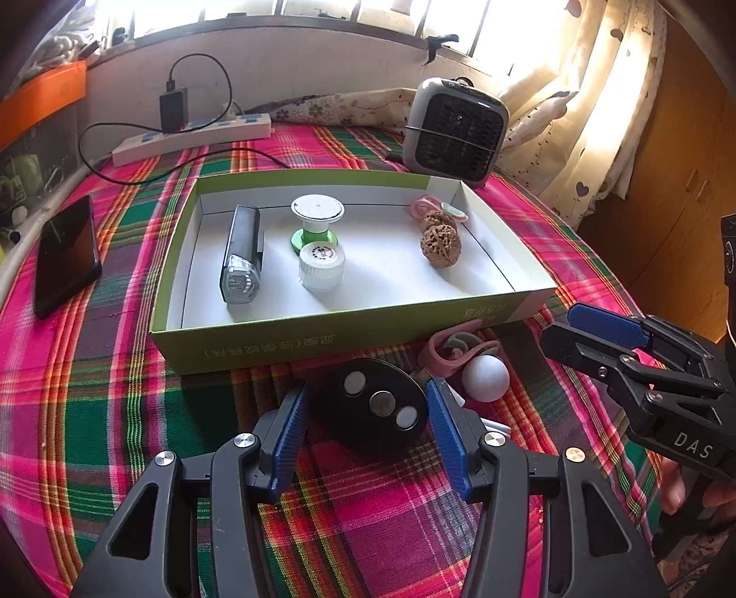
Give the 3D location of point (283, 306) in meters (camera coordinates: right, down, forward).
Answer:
(-0.048, -0.004, 0.156)

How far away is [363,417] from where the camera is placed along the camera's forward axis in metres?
0.11

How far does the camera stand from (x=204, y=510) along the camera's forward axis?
3.25 inches

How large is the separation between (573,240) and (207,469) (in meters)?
0.48

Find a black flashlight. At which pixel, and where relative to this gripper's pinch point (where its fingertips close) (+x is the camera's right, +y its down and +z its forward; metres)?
(242, 253), offset (-0.067, -0.066, 0.008)

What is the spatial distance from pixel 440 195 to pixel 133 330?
27.8cm

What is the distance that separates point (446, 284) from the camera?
7.73 inches

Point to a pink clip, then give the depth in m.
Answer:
[453, 345], 0.149 m

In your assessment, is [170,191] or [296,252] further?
[170,191]

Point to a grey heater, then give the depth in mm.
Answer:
(455, 131), 269 mm

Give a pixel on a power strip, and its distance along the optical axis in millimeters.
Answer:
(193,137), 287 millimeters

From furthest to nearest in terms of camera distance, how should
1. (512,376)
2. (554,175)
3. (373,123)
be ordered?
(554,175), (373,123), (512,376)

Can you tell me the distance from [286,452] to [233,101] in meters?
0.51

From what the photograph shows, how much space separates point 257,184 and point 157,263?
0.323 feet

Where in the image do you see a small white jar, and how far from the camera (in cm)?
(321,266), 15.5 cm

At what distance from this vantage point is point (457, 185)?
0.25 metres

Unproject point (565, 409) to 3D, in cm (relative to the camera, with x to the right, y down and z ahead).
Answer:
(13.2, 6.5, 14.9)

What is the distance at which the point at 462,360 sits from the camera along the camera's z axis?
13.8cm

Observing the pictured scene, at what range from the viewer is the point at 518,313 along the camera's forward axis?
177mm

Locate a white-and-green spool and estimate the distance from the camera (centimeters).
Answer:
(317, 221), 16.1 centimeters

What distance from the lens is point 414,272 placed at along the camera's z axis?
0.20m

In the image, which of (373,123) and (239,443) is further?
(373,123)

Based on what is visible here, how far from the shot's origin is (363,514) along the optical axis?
0.321 feet
